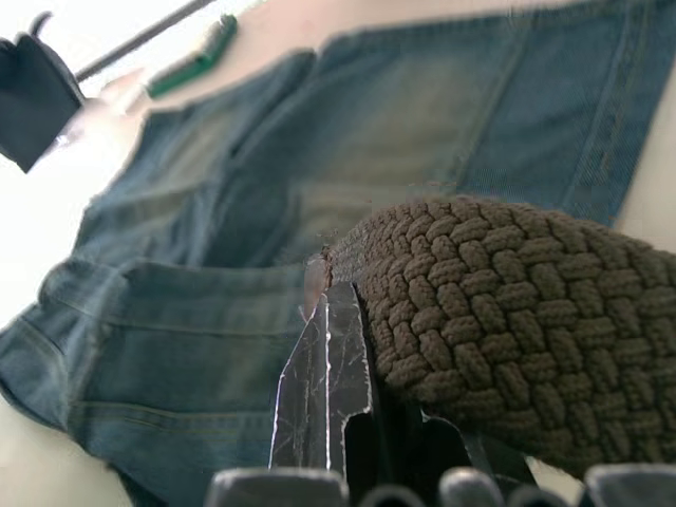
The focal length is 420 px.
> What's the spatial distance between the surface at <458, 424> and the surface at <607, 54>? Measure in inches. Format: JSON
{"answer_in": 10.0}
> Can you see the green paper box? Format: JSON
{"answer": false}
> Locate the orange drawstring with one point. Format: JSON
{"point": null}
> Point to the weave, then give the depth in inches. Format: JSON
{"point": [506, 306], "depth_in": 2.4}
